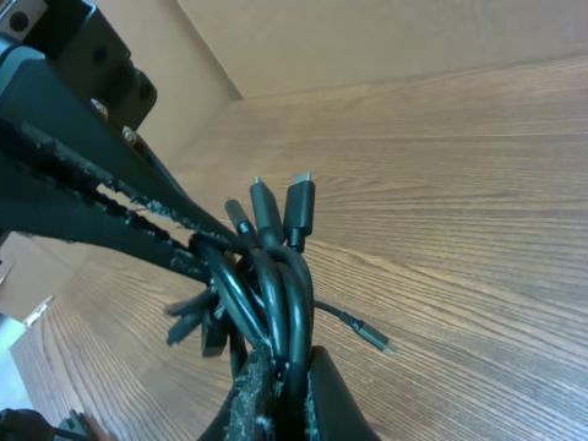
**Is point (441, 399) nearer the camera than point (510, 59), or is it the reverse?
A) point (510, 59)
B) point (441, 399)**
B)

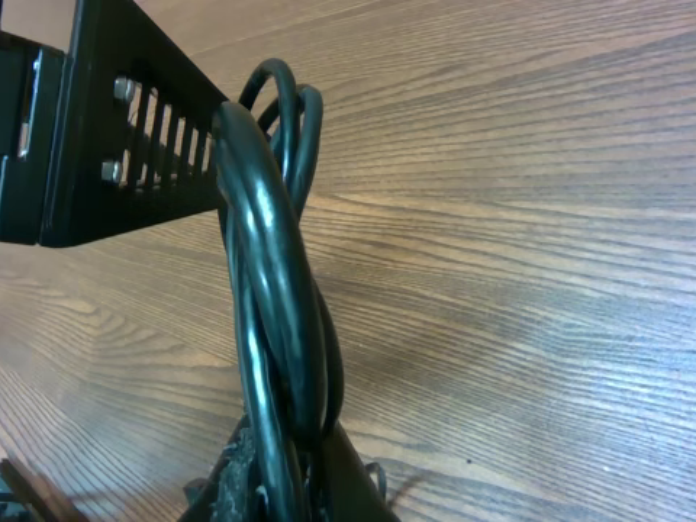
**Is point (338, 151) nearer the camera than point (406, 202), or is it the reverse?
A) point (338, 151)
B) point (406, 202)**
B)

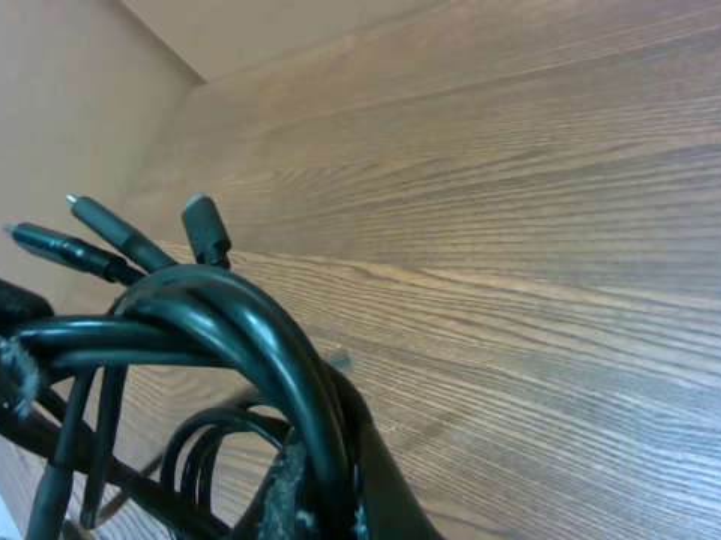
**Is point (383, 231) nearer the camera than point (170, 251), or is it the reverse?
A) point (170, 251)
B) point (383, 231)**
B)

